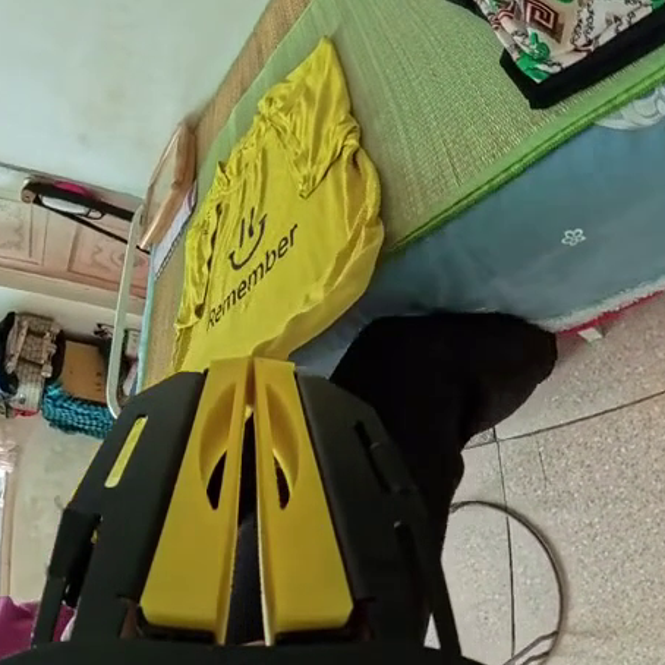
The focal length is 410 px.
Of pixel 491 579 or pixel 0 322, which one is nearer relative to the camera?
pixel 491 579

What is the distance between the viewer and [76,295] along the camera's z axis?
2451 mm

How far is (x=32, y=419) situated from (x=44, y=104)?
293.1 cm

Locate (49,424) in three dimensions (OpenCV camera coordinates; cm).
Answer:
(-257.3, 81.8, 307.8)

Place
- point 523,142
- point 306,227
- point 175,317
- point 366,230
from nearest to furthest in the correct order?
point 523,142 → point 366,230 → point 306,227 → point 175,317

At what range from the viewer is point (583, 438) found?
0.797 meters

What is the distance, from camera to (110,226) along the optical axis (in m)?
1.792

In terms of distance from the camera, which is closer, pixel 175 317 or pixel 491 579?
pixel 491 579

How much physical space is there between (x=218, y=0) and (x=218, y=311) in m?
1.027

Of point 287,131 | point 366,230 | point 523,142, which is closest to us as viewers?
point 523,142

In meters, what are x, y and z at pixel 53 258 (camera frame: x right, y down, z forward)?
(-1.688, -0.500, 2.115)

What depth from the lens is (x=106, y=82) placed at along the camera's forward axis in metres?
1.187

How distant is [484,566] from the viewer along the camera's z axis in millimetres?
879

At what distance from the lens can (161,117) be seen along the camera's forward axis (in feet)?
4.567

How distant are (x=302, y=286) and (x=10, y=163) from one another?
1725 mm

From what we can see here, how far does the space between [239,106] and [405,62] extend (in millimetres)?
752

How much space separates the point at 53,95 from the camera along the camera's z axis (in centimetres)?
116.2

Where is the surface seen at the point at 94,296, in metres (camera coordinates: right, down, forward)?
(-1.647, -0.283, 2.540)

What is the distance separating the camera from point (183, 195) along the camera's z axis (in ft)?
4.228

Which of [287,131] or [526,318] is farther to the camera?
[287,131]

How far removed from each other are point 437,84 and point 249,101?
2.548 feet

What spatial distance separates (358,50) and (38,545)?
4093 mm

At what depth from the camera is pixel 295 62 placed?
0.885 meters
